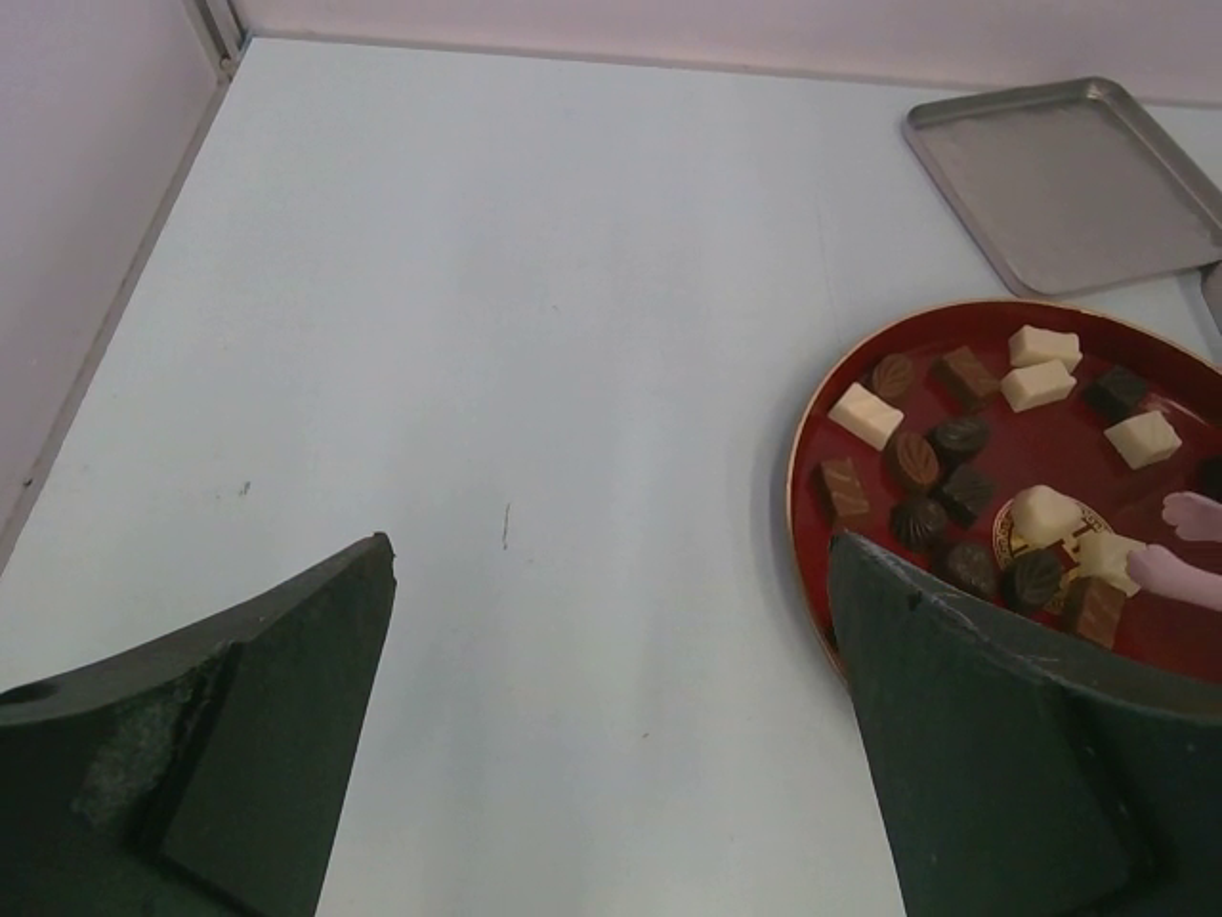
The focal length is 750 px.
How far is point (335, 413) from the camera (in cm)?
41.5
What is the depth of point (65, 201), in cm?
44.5
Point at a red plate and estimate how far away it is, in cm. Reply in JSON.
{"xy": [1054, 444], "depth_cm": 42.1}
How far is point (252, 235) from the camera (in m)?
0.474
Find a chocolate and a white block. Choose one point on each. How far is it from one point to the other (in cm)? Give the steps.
Chocolate: at (1033, 577), depth ≈ 36.7 cm
White block: at (860, 411), depth ≈ 40.9 cm
Gap across the image ≈ 11.2 cm
Depth gap = 40.9 - 36.7 = 4.2 cm
Straight-line distance = √(gap across the image² + depth gap²) = √(11.2² + 4.2²) = 12.0 cm
